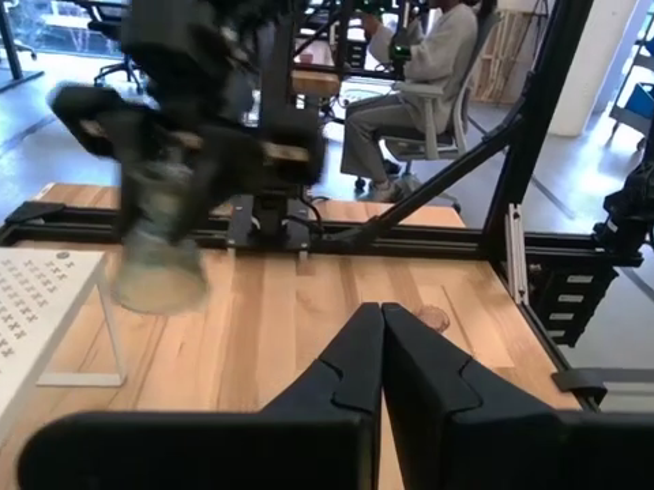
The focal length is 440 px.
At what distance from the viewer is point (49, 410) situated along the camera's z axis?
1.428 ft

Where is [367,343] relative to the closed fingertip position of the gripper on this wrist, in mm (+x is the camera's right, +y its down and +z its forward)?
(-7, -2, -29)

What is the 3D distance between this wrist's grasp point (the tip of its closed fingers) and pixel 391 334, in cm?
2.2

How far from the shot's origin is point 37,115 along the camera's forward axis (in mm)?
3583

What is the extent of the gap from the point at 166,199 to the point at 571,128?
16.358 ft

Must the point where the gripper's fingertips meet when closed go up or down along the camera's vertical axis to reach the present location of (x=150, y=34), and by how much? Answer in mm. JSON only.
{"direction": "up", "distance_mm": 142}

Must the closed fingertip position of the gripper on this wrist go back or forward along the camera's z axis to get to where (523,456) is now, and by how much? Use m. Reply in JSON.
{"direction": "back", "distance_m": 0.070}

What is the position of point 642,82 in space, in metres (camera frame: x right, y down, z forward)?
(3.187, -1.645, 4.320)

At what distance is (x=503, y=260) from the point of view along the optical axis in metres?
0.725

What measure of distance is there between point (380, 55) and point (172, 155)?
2.080 meters

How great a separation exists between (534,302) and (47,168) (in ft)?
9.915

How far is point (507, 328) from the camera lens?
0.601m

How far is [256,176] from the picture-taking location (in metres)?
0.305

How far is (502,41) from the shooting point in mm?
4579

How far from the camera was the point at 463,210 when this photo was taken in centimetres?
282.5

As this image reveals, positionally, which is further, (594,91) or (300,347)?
(594,91)

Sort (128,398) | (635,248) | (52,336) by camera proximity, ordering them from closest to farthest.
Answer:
(52,336)
(128,398)
(635,248)

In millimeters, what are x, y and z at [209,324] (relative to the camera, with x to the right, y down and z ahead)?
(-147, 100, 557)

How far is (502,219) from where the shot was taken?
27.65 inches

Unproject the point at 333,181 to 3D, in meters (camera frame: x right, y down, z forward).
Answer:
(0.044, -0.423, 2.964)

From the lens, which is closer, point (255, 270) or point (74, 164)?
point (255, 270)

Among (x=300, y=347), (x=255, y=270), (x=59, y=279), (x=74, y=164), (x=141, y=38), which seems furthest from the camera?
(x=74, y=164)

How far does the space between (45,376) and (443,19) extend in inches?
81.77

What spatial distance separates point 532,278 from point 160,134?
2.215 ft

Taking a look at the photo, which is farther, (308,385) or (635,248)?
(635,248)

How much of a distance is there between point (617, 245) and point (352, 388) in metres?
0.858

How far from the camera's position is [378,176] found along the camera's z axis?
2570 millimetres
